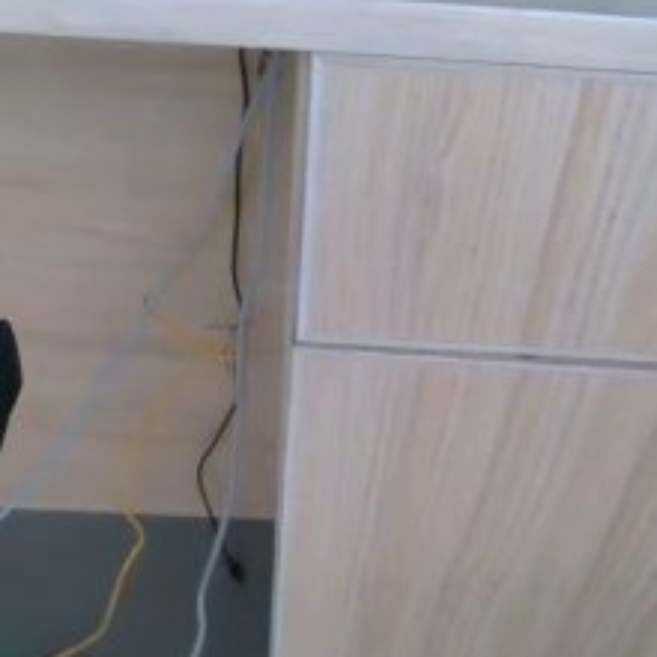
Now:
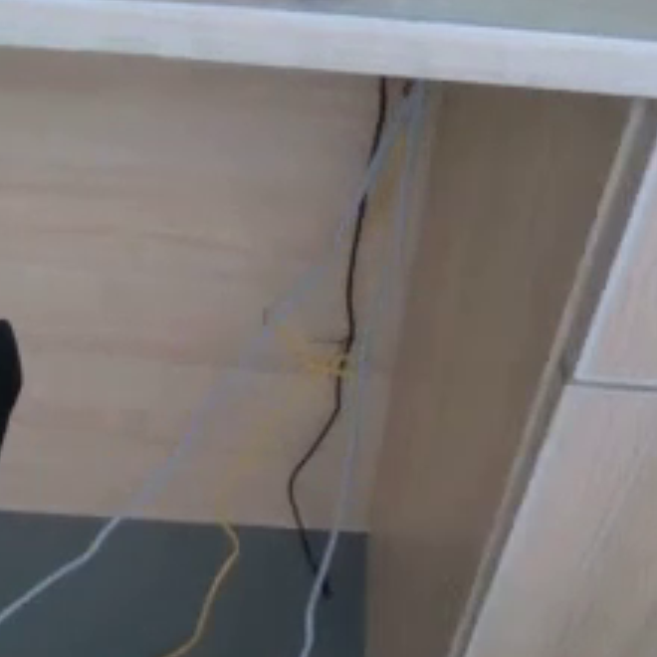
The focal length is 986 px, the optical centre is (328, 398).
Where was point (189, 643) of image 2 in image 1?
[98, 632]
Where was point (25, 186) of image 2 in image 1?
out of view
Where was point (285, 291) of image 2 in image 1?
[166, 277]
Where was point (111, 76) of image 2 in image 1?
out of view
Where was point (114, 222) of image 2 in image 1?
out of view
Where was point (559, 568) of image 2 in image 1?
[339, 536]
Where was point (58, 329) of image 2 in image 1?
out of view
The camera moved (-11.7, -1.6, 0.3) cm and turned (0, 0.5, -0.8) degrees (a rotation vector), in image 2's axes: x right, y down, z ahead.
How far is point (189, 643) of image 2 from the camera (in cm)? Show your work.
Same point in image 1: (98, 632)
Lens distortion: small
Without the rotation = (98, 632) rotated by (0, -0.5, 0.8) degrees = (86, 629)
Disparity in x = 86 − 189 = -103 px
Pixels from centre = 86 − 328 = -242 px
Depth = (focal length × move right − pixels from centre × move ahead) / disparity = (986 × (-11.7) − (-242) × 0.3) / (-103) = (-11536.2 − (-72.6)) / (-103) = -11463.6 / (-103) = 111.3 cm
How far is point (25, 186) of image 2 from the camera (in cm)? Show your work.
Same point in image 1: out of view, so can't triangulate
Estimated depth ≈ 83.6 cm
